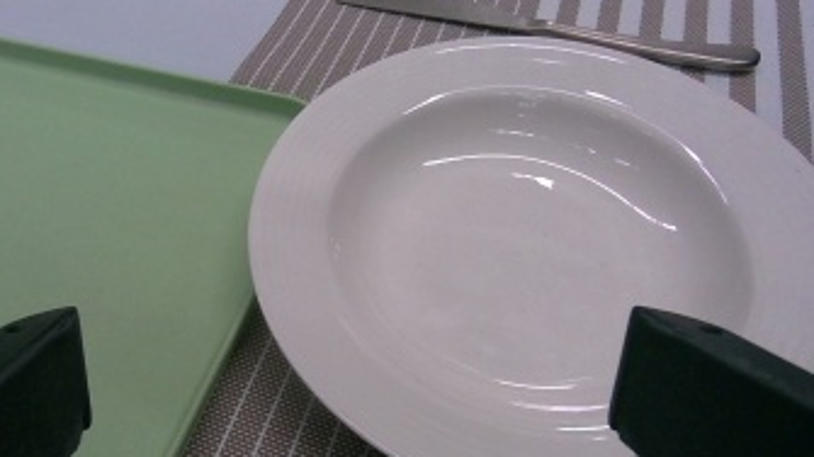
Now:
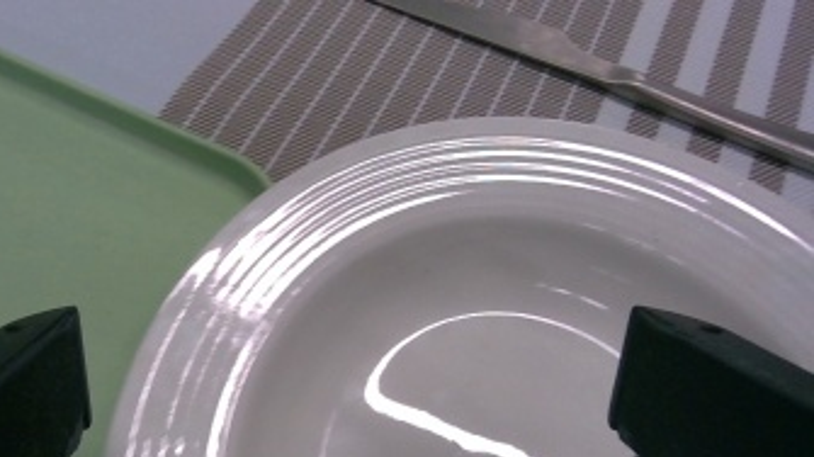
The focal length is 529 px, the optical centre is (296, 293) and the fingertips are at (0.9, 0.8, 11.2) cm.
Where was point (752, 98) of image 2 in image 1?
[630, 25]
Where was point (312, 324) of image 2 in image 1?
[355, 178]
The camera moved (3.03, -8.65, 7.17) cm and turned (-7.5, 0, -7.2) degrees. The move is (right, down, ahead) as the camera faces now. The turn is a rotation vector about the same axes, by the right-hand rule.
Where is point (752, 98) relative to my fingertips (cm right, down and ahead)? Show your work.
In image 1: (630, 25)
Lens distortion: small
Without the rotation = (630, 25) rotated by (7.5, 0, 7.2) degrees = (693, -19)
Parallax in y = -19 - 98 = -117 px
Pixels from centre = -19 - 293 = -312 px
Depth = (focal length × move down - pixels from centre × move ahead) / parallax = (529 × (-8.65) - (-312) × 7.17) / (-117) = (-4575.85 - (-2237.04)) / (-117) = -2338.81 / (-117) = 20.0 cm
Right of the camera ≈ 17.4 cm
Down from the camera ≈ -7.4 cm
Offset = (right, down, depth) - fingertips = (17.4, -7.4, 20.0) - (0.9, 0.8, 11.2) = (16.5, -8.2, 8.8) cm
Would closing now pinch that exact spot? no
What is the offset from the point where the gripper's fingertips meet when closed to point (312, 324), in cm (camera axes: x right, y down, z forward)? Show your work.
In image 1: (355, 178)
Lens distortion: small
Without the rotation = (355, 178) rotated by (7.5, 0, 7.2) degrees = (376, 112)
Parallax in y = 112 - 324 = -212 px
Pixels from centre = 112 - 293 = -181 px
Depth = (focal length × move down - pixels from centre × move ahead) / parallax = (529 × (-8.65) - (-181) × 7.17) / (-212) = (-4575.85 - (-1297.77)) / (-212) = -3278.08 / (-212) = 15.5 cm
Right of the camera = (x - centre x) × depth / focal length = (312 - 296) × 15.5 / 529 = 0.5 cm
Down from the camera = (y - centre y) × depth / focal length = (324 - 293) × 15.5 / 529 = 0.9 cm
Offset = (right, down, depth) - fingertips = (0.5, 0.9, 15.5) - (0.9, 0.8, 11.2) = (-0.4, 0.1, 4.3) cm
Would closing now pinch that exact spot? no
